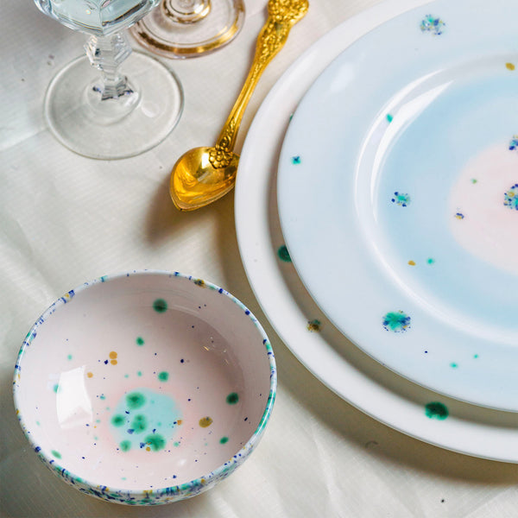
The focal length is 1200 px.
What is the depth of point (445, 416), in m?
0.572
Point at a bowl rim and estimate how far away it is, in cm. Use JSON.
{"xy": [163, 489], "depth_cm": 52.1}
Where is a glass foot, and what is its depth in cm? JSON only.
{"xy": [110, 114], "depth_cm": 67.9}
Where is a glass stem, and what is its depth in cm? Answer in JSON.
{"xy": [110, 65], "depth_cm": 65.5}
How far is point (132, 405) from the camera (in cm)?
58.9
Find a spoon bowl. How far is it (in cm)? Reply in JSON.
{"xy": [200, 179], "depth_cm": 63.7}
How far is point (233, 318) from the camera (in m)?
0.587
